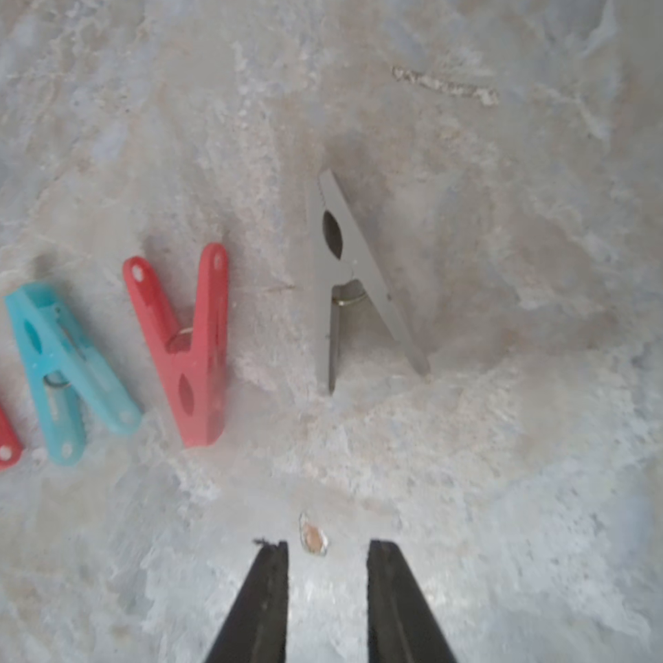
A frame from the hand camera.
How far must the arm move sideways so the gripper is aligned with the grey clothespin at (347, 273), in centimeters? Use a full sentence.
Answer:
The sideways correction needed to align the end effector with the grey clothespin at (347, 273) is 0.4 centimeters right.
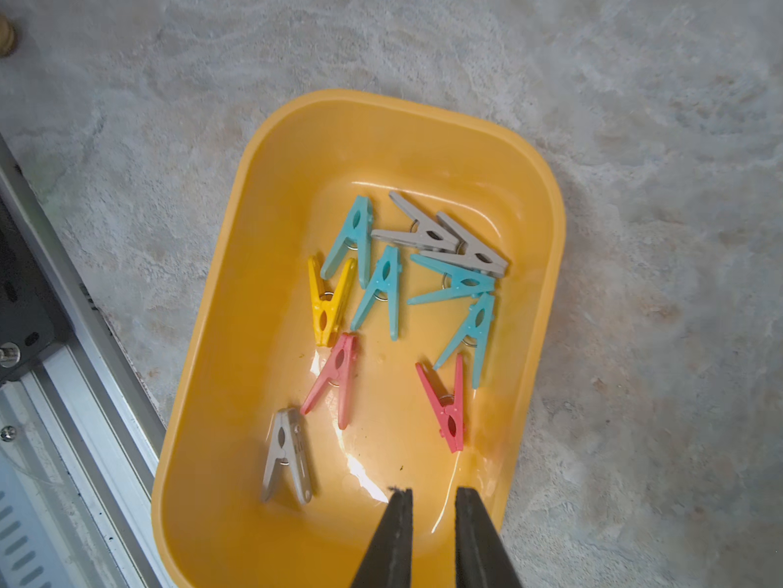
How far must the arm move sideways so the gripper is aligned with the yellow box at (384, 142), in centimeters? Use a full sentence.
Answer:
The sideways correction needed to align the end effector with the yellow box at (384, 142) is 3.0 centimeters left.
